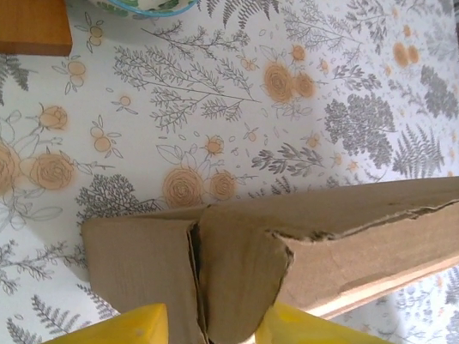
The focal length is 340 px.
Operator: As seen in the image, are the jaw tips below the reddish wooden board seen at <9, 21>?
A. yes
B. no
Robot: A.
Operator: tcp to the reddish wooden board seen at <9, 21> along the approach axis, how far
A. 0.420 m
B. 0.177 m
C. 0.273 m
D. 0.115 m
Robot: B.
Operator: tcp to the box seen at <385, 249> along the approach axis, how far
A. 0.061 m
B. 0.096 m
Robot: A.
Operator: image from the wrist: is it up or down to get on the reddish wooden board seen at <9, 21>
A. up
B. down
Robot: A.
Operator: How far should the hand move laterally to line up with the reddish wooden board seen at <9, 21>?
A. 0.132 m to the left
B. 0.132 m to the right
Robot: A.
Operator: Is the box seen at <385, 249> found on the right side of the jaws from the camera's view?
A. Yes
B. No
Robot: A.
